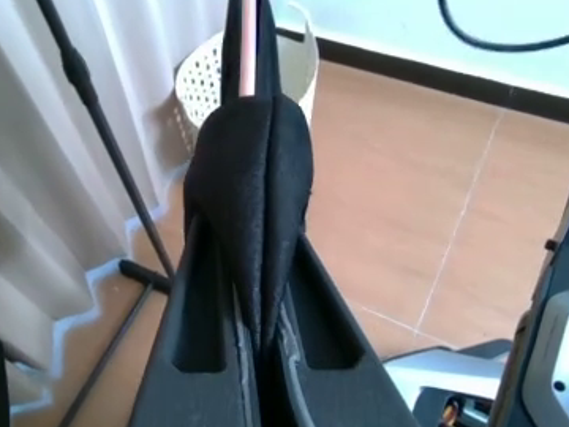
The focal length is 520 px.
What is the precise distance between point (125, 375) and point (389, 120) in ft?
3.723

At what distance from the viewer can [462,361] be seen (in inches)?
41.75

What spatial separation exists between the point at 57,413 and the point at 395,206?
1.107 metres

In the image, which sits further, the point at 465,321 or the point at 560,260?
the point at 465,321

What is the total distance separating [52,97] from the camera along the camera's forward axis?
3.391 feet

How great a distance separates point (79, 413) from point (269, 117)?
1.379 metres

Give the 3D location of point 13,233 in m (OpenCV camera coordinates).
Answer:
(-0.575, 0.041, 1.017)

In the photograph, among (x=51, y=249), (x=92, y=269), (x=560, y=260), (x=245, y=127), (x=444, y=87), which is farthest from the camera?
(x=444, y=87)

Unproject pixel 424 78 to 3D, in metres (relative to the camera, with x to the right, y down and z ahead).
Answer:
(0.445, -0.438, 1.780)

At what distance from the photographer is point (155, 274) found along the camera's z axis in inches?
56.56

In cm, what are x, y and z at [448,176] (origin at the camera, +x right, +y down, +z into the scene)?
(47.6, -10.7, 161.9)

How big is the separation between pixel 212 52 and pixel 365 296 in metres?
0.823

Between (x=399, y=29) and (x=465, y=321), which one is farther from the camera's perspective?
(x=399, y=29)

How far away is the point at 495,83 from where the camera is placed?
1695 mm

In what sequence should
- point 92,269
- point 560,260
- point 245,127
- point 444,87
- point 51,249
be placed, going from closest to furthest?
point 245,127
point 560,260
point 51,249
point 92,269
point 444,87

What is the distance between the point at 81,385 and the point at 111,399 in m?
0.097

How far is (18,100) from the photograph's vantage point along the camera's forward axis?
2.949ft

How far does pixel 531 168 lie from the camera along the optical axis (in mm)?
1628

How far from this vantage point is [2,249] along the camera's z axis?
3.384ft

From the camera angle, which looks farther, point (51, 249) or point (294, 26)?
point (294, 26)

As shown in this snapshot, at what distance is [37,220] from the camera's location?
1128 mm

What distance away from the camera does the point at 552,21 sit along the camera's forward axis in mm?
1497

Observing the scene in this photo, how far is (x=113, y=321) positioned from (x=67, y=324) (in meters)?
0.132
